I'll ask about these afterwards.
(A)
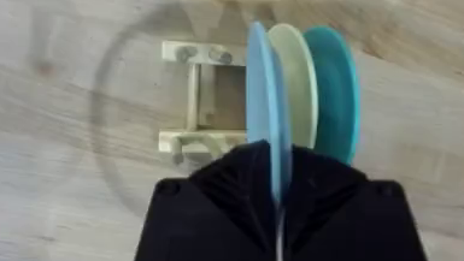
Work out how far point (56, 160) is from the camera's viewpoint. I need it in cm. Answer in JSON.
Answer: {"answer_cm": 34.3}
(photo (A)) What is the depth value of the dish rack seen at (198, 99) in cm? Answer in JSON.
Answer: {"answer_cm": 34.2}
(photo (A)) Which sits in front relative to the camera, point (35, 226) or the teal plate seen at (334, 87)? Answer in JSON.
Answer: {"answer": "teal plate seen at (334, 87)"}
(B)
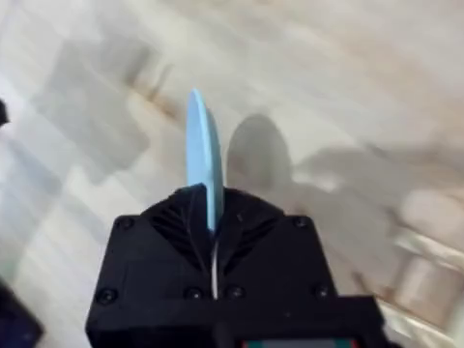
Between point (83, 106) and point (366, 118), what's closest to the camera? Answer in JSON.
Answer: {"answer": "point (366, 118)"}
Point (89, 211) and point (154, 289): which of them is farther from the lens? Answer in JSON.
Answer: {"answer": "point (89, 211)"}
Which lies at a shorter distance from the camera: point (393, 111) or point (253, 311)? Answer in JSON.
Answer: {"answer": "point (253, 311)"}
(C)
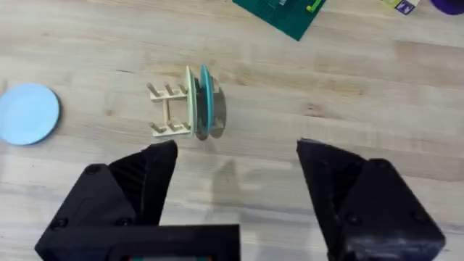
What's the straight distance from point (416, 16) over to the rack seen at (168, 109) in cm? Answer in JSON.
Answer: {"answer_cm": 54.4}
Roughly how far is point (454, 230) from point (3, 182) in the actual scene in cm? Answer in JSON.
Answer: {"answer_cm": 79.6}
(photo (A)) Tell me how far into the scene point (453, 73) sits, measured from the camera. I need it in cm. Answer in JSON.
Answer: {"answer_cm": 37.3}
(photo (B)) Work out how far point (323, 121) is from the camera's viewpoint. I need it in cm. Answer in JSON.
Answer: {"answer_cm": 33.5}
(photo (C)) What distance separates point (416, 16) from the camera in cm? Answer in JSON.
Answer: {"answer_cm": 55.4}
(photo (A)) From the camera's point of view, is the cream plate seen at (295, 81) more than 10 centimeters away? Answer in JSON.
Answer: {"answer": true}
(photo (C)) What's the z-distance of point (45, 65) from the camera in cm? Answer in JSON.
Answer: {"answer_cm": 50.7}
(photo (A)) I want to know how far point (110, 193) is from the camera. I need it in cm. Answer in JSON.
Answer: {"answer_cm": 35.4}
